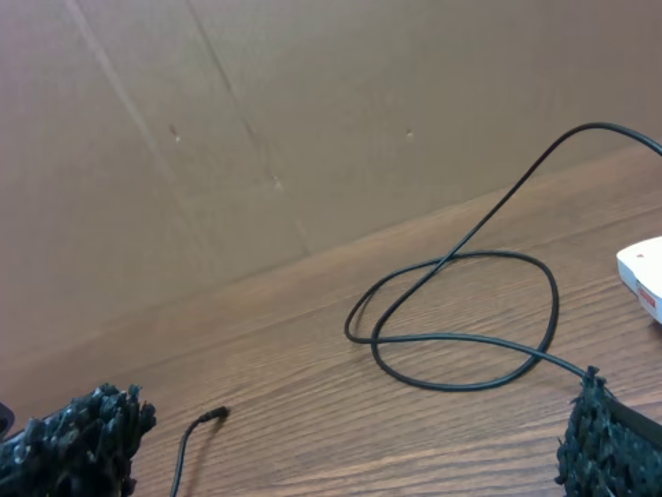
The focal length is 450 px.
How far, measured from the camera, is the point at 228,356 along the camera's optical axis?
0.512 meters

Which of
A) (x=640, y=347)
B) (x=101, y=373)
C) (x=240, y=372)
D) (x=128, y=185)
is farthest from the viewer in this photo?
(x=128, y=185)

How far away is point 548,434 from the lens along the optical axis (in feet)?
0.882

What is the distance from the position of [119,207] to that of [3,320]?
1.073 ft

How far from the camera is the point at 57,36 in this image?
1.889ft

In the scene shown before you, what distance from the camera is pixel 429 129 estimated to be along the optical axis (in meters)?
0.576

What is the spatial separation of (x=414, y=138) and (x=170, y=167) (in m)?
0.339

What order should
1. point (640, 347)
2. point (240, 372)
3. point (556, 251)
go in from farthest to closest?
point (240, 372), point (556, 251), point (640, 347)

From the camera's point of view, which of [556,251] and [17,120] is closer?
[556,251]

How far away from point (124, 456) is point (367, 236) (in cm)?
55.9

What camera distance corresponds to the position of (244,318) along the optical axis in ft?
1.897

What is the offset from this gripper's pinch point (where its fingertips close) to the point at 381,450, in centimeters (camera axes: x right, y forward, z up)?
(3.0, 21.8, -10.8)

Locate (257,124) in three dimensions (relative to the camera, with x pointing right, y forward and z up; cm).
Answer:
(-9.7, 59.9, 16.4)

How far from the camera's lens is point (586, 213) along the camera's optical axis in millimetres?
457

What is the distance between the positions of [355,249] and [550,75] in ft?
1.085

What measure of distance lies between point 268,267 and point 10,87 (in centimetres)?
41.5

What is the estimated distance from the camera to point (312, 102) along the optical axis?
57.8 cm

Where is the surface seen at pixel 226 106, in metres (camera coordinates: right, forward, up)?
(-0.135, 0.592, 0.185)

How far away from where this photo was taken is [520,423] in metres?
0.283

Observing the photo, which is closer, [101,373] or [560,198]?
[560,198]

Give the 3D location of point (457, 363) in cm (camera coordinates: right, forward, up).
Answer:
(10.1, 35.2, -9.2)

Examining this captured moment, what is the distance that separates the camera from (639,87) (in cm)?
52.7

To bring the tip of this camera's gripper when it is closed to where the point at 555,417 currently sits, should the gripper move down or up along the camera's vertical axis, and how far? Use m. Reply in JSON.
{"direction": "down", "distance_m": 0.073}

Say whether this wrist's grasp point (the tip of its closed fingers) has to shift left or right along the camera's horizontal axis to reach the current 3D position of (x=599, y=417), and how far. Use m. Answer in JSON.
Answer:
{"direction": "right", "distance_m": 0.046}

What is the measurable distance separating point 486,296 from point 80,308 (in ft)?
2.168

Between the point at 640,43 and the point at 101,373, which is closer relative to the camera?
the point at 640,43

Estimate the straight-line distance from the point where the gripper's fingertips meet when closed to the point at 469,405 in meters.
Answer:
0.249
